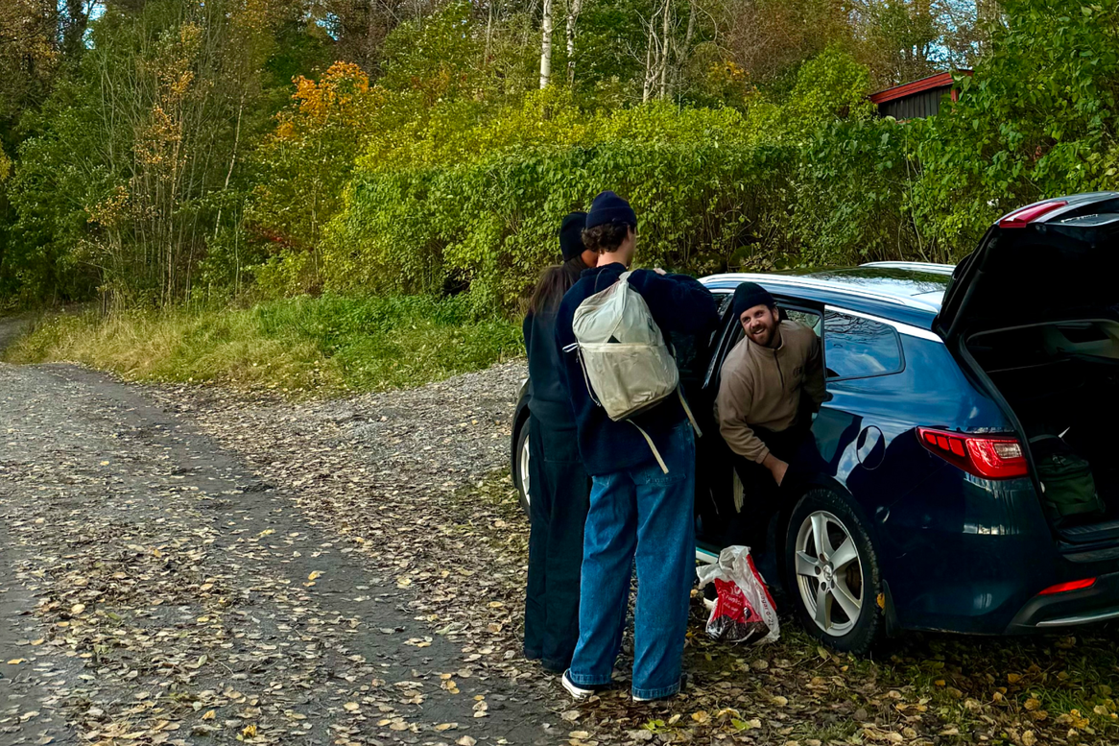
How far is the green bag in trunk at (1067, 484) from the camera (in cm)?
494.9
